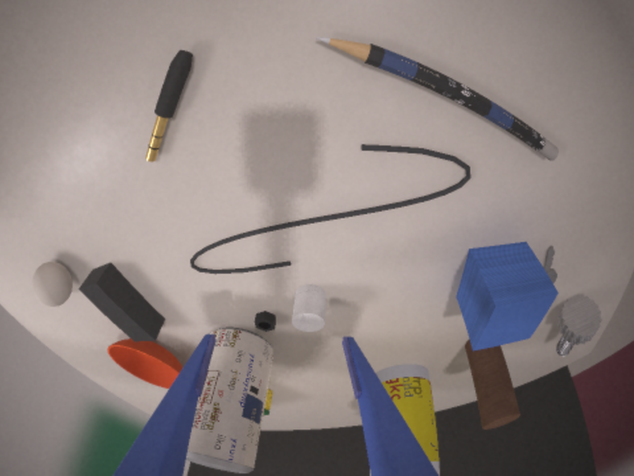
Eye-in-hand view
- What's the depth of the block at x=503, y=294 in this frame? In centimetres, please.
= 14.3
- What's the depth of the nut at x=266, y=317 in this frame? In centimetres, please.
= 21.9
- What's the depth of the pencil at x=448, y=90 in this frame? In centimetres, please.
= 11.0
